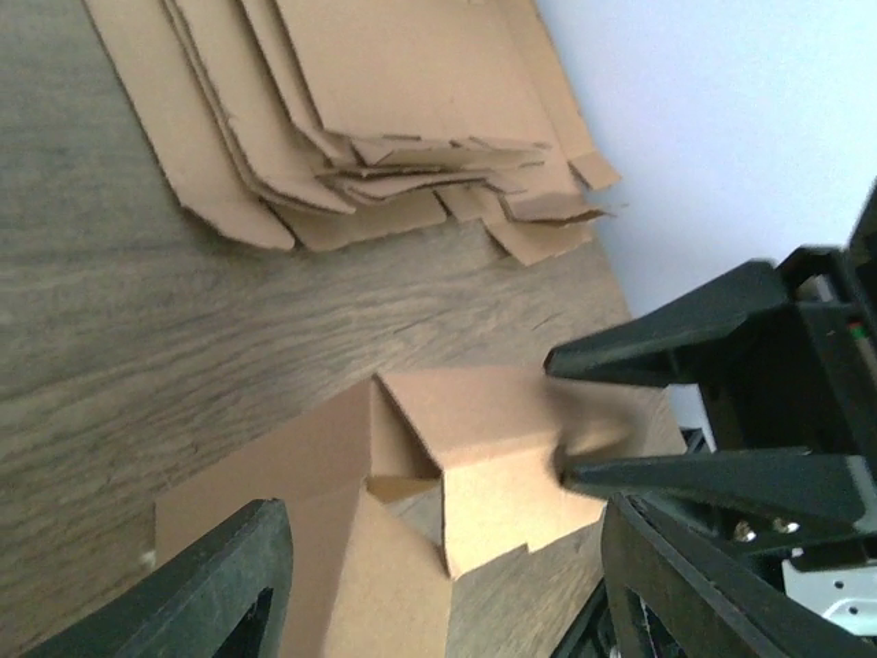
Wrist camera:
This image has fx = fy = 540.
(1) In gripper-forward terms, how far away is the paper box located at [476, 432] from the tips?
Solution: 57 millimeters.
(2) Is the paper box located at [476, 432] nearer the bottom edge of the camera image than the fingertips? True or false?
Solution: False.
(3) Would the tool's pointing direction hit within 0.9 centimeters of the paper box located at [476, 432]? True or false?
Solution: False.
